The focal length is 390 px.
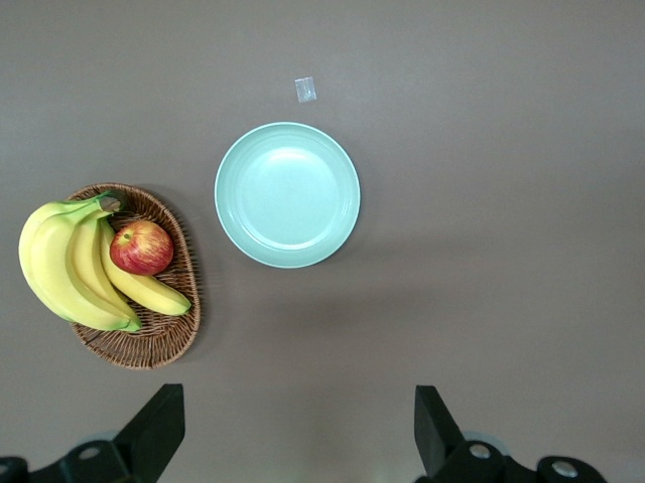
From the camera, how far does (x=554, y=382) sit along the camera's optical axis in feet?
1.928

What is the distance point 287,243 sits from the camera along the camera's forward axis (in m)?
0.556

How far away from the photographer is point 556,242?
0.544 metres

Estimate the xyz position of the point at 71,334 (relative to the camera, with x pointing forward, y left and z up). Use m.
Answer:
(0.616, 0.405, -0.141)

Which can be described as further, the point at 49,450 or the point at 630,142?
the point at 49,450

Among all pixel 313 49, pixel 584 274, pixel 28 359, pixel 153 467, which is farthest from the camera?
pixel 28 359

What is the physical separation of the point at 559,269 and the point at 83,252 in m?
0.649

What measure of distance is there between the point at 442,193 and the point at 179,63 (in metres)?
0.399

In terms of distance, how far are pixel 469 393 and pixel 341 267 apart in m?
0.282

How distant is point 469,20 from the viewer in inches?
19.40

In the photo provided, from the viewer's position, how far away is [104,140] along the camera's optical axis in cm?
54.9

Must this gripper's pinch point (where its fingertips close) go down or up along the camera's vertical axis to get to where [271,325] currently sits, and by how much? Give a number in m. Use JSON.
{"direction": "down", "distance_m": 0.059}

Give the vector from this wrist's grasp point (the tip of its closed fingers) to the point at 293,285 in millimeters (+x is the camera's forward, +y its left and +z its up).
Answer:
(414, 37, 4)

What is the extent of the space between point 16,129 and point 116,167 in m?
0.151

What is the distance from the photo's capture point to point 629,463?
0.608 m

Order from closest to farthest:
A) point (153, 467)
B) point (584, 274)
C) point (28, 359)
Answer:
point (153, 467) → point (584, 274) → point (28, 359)

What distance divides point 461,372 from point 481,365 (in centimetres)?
3.2

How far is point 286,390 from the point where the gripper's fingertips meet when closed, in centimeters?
48.3

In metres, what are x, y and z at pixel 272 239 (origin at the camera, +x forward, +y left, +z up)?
(0.556, 0.075, 0.008)

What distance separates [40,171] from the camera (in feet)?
1.848

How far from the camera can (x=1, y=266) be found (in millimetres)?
598

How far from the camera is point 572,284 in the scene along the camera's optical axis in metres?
0.555

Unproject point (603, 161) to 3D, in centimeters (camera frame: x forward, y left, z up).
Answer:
(51.9, -37.2, 11.3)

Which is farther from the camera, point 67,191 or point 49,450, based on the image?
point 49,450

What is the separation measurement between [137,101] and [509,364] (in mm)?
660

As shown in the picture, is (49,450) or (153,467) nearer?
(153,467)

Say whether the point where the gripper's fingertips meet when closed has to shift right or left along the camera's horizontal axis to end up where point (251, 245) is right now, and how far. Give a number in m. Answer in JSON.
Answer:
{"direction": "left", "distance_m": 0.094}
